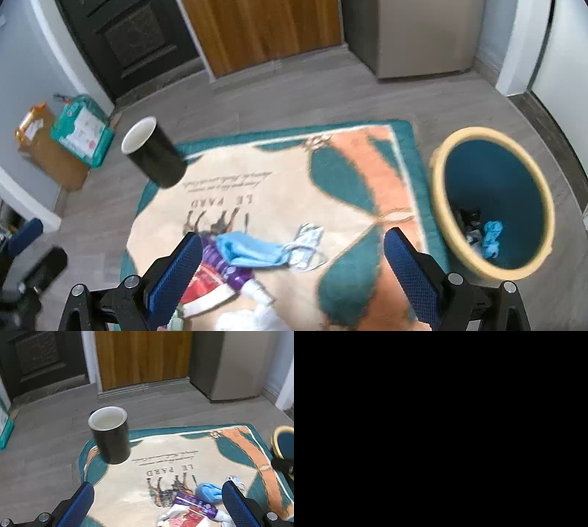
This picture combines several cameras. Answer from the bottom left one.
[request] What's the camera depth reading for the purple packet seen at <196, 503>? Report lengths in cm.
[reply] around 28.1 centimetres
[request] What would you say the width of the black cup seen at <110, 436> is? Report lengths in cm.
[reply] around 7.6 centimetres
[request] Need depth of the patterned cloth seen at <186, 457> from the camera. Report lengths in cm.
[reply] around 39.6 centimetres
